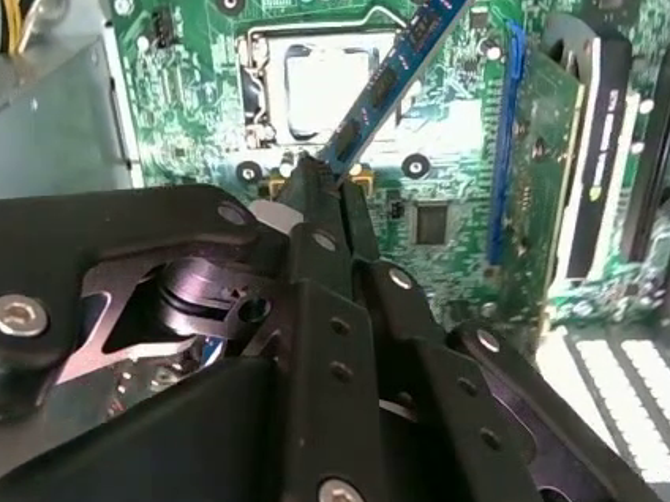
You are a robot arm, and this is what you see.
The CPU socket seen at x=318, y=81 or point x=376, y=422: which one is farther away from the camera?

The CPU socket seen at x=318, y=81

